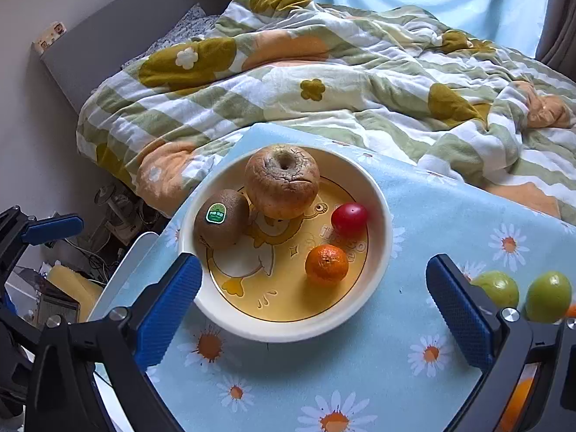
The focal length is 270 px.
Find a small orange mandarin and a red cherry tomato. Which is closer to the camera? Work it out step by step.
Small orange mandarin: pixel (326, 265), depth ≈ 20.5 cm
Red cherry tomato: pixel (348, 221), depth ≈ 23.5 cm
Depths: 20.5 < 23.5
Closer: small orange mandarin
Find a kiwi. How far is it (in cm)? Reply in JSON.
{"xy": [220, 226], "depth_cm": 23.4}
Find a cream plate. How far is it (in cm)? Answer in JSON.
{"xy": [256, 291], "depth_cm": 22.7}
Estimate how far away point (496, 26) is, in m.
0.927
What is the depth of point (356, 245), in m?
0.243
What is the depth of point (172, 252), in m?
0.265
